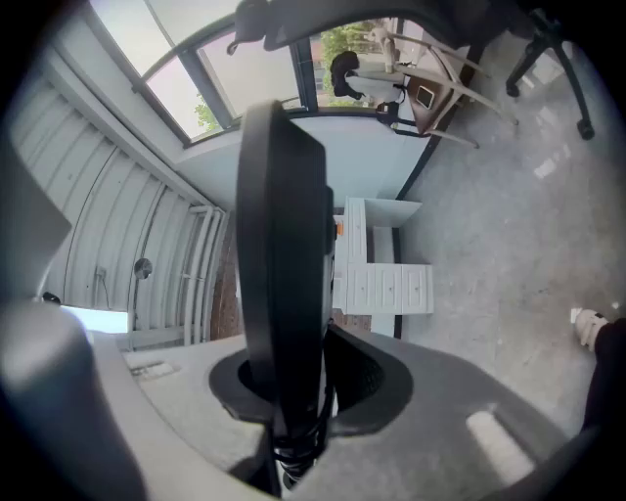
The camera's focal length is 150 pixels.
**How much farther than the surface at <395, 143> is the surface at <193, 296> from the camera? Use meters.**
0.53

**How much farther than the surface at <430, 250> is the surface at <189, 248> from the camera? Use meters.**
0.73

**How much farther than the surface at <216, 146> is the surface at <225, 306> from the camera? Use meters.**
0.70

